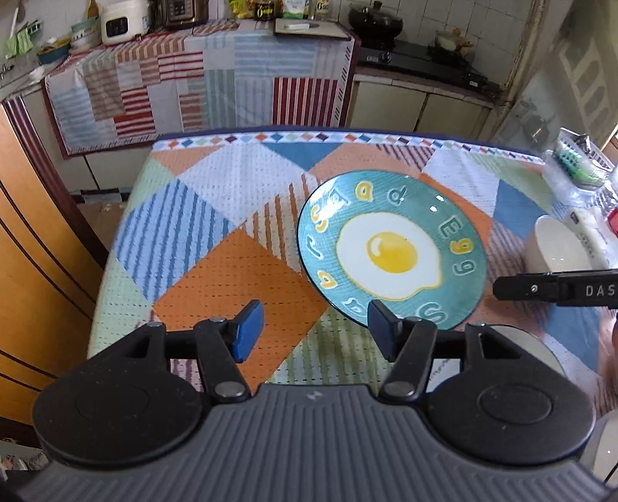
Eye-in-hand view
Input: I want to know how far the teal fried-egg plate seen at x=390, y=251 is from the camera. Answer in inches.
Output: 11.4 in
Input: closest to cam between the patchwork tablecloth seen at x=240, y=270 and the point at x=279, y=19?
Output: The patchwork tablecloth seen at x=240, y=270
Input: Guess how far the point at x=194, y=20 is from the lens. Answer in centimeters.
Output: 88.7 cm
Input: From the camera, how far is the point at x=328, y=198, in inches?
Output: 12.0 in
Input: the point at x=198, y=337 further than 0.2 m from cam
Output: Nope
